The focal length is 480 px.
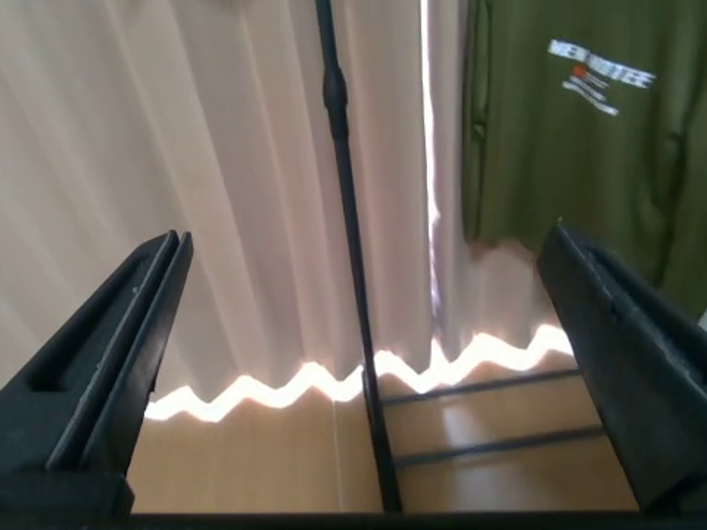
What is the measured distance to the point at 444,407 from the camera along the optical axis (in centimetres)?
121.4

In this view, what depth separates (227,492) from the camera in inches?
43.37

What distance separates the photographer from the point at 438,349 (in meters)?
1.280

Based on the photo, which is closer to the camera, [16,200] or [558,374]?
[16,200]

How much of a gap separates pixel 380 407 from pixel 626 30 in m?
0.858

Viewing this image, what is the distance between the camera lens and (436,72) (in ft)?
2.682

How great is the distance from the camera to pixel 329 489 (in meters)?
1.081

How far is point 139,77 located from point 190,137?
0.424 feet

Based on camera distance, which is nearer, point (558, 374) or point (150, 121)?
point (150, 121)

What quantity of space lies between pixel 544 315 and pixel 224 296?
0.804 m

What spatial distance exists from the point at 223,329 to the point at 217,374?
16.4cm

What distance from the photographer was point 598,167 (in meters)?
0.747

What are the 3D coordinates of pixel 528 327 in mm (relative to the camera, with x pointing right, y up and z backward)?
(449, -162, -1255)

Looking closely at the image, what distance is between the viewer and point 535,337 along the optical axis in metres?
1.295

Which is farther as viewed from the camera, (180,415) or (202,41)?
(180,415)

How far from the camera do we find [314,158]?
0.897 metres

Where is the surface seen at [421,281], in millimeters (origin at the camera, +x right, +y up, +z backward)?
(155, -38, -1112)

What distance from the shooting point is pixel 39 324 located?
3.657 feet

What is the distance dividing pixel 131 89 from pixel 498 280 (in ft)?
2.904

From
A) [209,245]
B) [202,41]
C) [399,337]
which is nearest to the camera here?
[202,41]

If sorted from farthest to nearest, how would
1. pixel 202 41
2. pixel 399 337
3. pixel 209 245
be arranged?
pixel 399 337, pixel 209 245, pixel 202 41

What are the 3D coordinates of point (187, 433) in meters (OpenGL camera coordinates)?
(-0.443, -0.448, -1.235)

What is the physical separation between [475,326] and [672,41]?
800 mm
